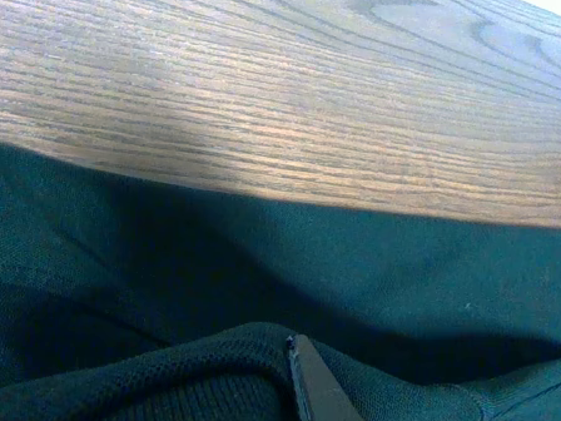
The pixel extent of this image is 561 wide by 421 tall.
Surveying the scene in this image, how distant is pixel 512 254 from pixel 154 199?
233mm

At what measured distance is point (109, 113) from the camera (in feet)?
0.654

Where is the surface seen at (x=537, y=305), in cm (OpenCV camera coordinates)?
(16.6, 6.1, 26.1)

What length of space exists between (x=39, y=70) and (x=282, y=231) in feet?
0.462

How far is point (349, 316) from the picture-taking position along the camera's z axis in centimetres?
20.3

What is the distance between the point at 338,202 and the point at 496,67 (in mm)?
259

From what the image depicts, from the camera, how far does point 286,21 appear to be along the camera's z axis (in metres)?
0.283

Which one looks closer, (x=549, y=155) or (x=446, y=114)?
(x=446, y=114)

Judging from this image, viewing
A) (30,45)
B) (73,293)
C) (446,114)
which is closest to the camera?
(73,293)

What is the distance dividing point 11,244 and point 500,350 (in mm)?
253

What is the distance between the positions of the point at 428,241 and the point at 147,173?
0.166 meters

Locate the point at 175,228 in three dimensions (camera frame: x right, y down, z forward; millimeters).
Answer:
(-47, 8, 184)

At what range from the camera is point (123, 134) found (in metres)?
0.197

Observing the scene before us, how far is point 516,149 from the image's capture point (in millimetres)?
335

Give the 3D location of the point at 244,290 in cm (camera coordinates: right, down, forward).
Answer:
(-1.7, 3.7, 18.7)

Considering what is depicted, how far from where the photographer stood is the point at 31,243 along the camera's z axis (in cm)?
15.6

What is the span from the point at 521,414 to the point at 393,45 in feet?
0.876

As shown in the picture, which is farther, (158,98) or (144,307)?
(158,98)

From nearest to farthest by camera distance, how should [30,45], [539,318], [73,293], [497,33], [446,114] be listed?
1. [73,293]
2. [30,45]
3. [539,318]
4. [446,114]
5. [497,33]

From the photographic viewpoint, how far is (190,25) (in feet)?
0.807

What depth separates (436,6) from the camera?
38.2 centimetres

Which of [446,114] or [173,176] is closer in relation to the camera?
[173,176]

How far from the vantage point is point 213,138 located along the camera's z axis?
218 millimetres
